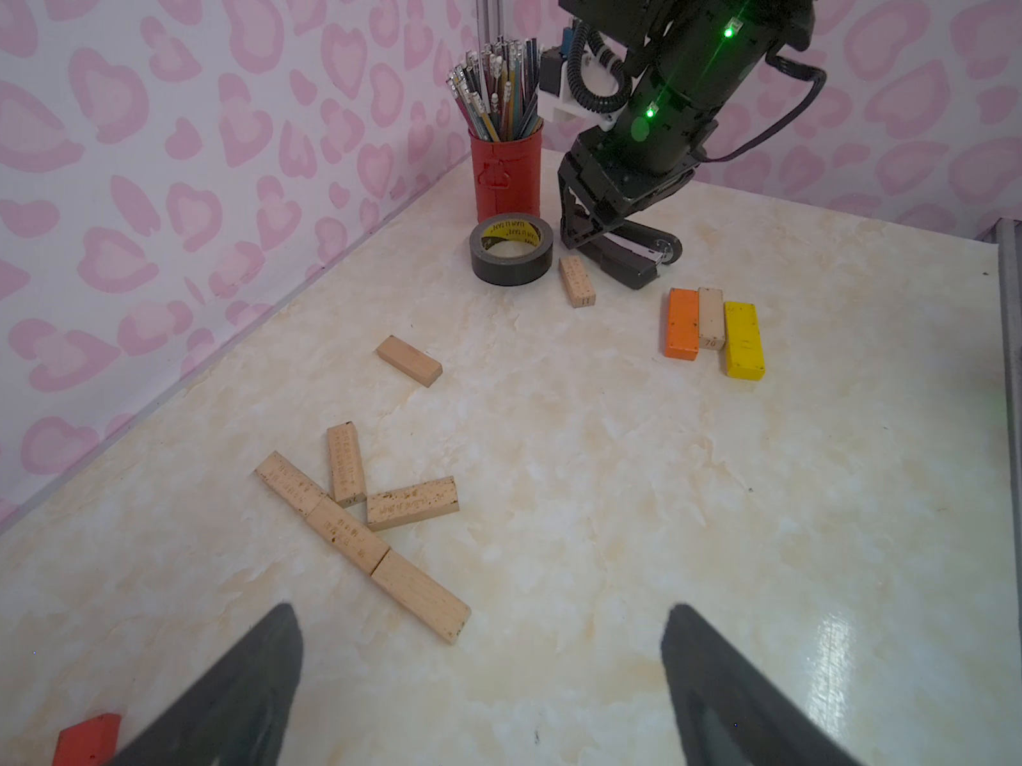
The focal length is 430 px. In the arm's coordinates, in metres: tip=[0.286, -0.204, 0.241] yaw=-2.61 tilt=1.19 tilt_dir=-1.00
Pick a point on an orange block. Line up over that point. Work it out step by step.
Orange block: at (683, 299)
Where the gripper would land: (516, 727)
Error right in the image ≈ 0.198 m
Error up in the image ≈ 0.341 m
Image right, in the arm's axes = (cos(yaw), sin(yaw)) = (cos(-2.61), sin(-2.61)) = (-0.862, -0.507)
Image up, in the arm's axes = (-sin(yaw), cos(yaw)) = (0.507, -0.862)
Move = error right * image right + error up * image up = 0.198 * (-0.862, -0.507) + 0.341 * (0.507, -0.862) = (0.002, -0.394) m
New position = tip + move = (0.286, -0.204) + (0.002, -0.394) = (0.288, -0.598) m
Length of the move = sqrt(0.002^2 + (-0.394)^2) = 0.394 m
Already lined up (within 0.02 m)? 0.394 >= 0.02, so no
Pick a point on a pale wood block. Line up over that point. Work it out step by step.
Pale wood block: at (415, 590)
Where the gripper would land: (516, 727)
Error right in the image ≈ -0.070 m
Error up in the image ≈ 0.074 m
Image right, in the arm's axes = (cos(yaw), sin(yaw)) = (cos(-2.61), sin(-2.61)) = (-0.862, -0.507)
Image up, in the arm's axes = (-sin(yaw), cos(yaw)) = (0.507, -0.862)
Move = error right * image right + error up * image up = -0.070 * (-0.862, -0.507) + 0.074 * (0.507, -0.862) = (0.098, -0.028) m
New position = tip + move = (0.286, -0.204) + (0.098, -0.028) = (0.384, -0.232) m
Length of the move = sqrt(0.098^2 + (-0.028)^2) = 0.102 m
Already lined up (within 0.02 m)? 0.102 >= 0.02, so no
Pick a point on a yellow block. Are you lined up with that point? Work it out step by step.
Yellow block: at (743, 347)
Where the gripper would land: (516, 727)
Error right in the image ≈ 0.235 m
Error up in the image ≈ 0.271 m
Image right, in the arm's axes = (cos(yaw), sin(yaw)) = (cos(-2.61), sin(-2.61)) = (-0.862, -0.507)
Image up, in the arm's axes = (-sin(yaw), cos(yaw)) = (0.507, -0.862)
Move = error right * image right + error up * image up = 0.235 * (-0.862, -0.507) + 0.271 * (0.507, -0.862) = (-0.065, -0.353) m
New position = tip + move = (0.286, -0.204) + (-0.065, -0.353) = (0.221, -0.557) m
Length of the move = sqrt((-0.065)^2 + (-0.353)^2) = 0.359 m
Lined up (within 0.02 m)? 0.359 >= 0.02, so no
